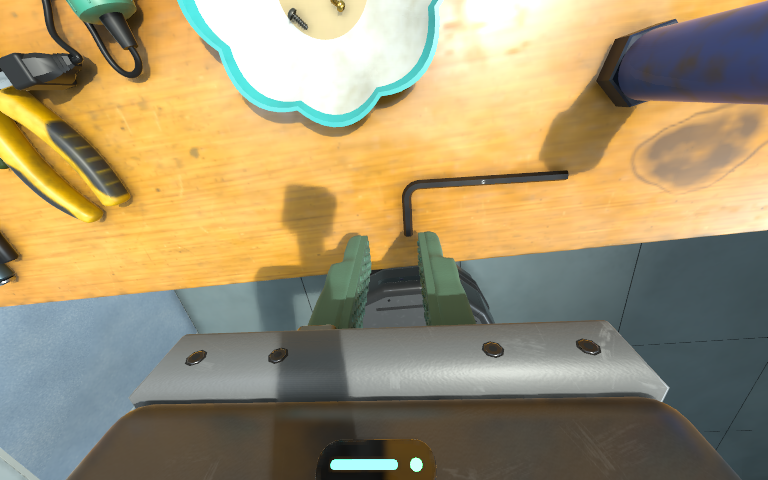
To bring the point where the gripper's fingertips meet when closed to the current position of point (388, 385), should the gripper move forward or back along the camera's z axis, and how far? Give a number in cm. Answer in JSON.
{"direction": "back", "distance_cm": 10.3}

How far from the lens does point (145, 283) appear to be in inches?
8.87

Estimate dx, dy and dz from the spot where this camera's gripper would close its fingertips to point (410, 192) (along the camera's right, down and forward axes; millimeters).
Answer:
(10, -34, 13)

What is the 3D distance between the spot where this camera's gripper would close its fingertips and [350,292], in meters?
0.06

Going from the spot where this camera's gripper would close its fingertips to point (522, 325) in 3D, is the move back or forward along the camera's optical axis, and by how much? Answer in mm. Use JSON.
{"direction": "back", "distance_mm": 91}

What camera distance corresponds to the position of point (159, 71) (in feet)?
0.52

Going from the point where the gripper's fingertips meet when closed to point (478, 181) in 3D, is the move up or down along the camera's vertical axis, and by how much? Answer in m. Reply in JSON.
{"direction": "up", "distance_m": 0.039}

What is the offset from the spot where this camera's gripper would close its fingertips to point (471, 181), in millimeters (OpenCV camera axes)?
(46, -39, 8)

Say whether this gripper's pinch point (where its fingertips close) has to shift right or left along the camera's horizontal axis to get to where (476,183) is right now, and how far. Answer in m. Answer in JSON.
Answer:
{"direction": "right", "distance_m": 0.049}

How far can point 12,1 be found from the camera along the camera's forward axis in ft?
0.49

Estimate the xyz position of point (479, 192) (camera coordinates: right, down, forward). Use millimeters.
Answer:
(58, -29, 179)

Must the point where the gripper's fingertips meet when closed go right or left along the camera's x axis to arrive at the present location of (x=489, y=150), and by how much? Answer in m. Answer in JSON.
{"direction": "right", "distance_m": 0.055}

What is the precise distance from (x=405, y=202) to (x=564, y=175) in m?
0.09

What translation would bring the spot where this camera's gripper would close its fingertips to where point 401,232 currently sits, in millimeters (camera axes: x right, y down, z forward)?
(6, -10, 31)

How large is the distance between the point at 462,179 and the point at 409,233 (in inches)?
1.81

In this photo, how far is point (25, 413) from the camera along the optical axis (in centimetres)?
72.2

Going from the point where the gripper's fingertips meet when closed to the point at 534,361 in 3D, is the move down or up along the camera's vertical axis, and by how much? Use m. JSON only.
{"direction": "down", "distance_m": 0.021}

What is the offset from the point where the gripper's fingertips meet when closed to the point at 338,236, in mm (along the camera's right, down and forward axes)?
(-36, -8, 35)

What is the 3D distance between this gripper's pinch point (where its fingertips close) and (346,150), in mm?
65
